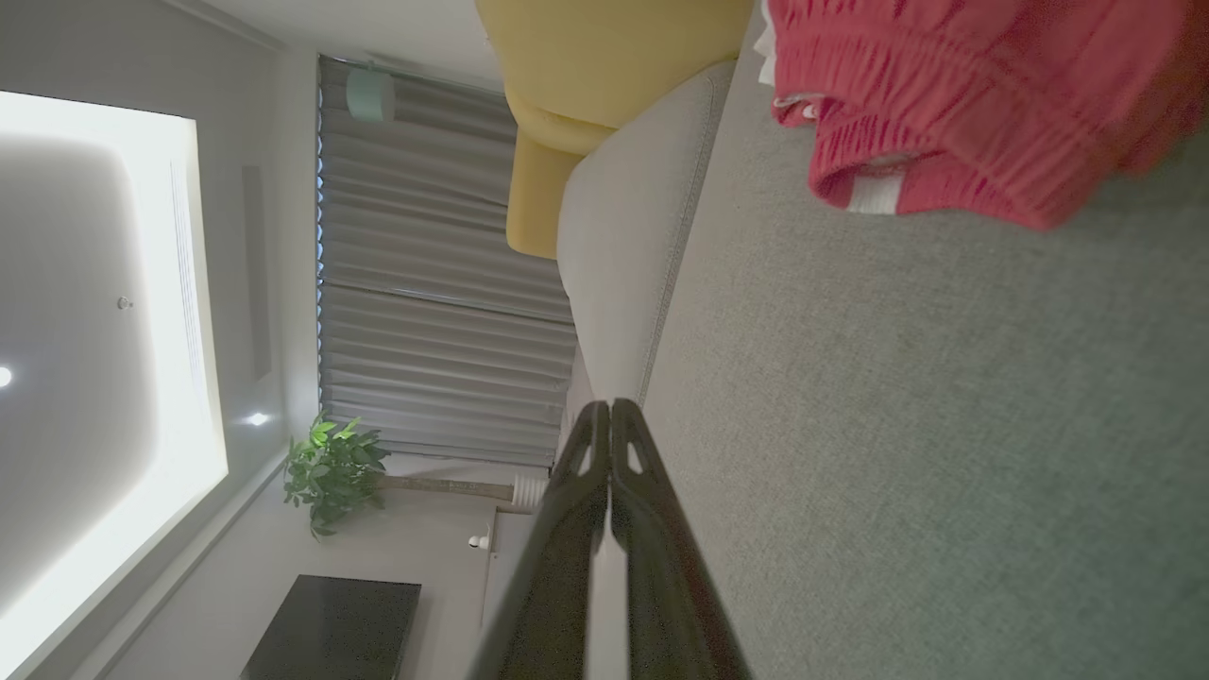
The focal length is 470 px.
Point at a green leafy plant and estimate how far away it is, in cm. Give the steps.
Position in the image: (333, 464)
Edges: (330, 535), (338, 426)
Apparent size = sqrt((338 - 330)^2 + (535 - 426)^2) = 109 px
Real size: about 79.6 cm
Depth = focal length * real size / apparent size = 470 * 79.6 / 109 = 343.2 cm
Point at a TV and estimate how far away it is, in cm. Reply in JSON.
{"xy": [337, 631], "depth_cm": 241.2}
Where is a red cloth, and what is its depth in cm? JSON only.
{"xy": [1030, 95], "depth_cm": 8.5}
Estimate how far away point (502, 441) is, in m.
4.27
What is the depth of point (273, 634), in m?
2.32
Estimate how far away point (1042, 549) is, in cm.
10.7
